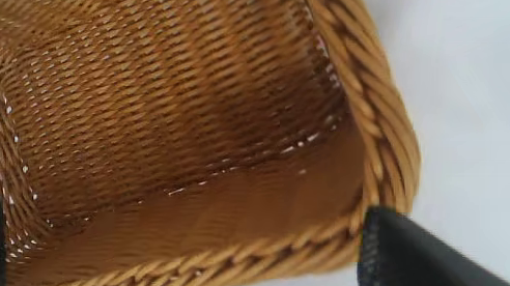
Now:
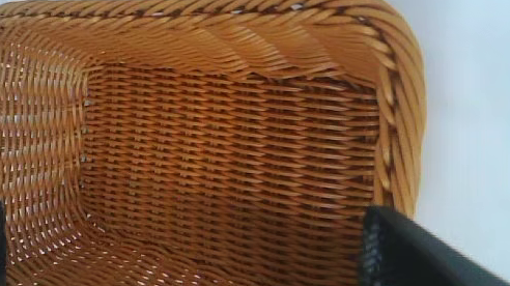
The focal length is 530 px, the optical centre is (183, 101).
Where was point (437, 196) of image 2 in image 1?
[446, 200]
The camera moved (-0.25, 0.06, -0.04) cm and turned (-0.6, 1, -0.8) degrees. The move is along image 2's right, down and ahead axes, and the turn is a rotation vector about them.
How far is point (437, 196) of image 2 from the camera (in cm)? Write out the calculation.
Match in image 1: (446, 200)
Lens distortion: small
With the camera's turn undone = (446, 200) rotated by (0.6, -1, 0.8) degrees = (433, 197)
Parallax in x = 433 - 437 = -4 px, too small to triangulate
Depth by eye: about 26.0 cm
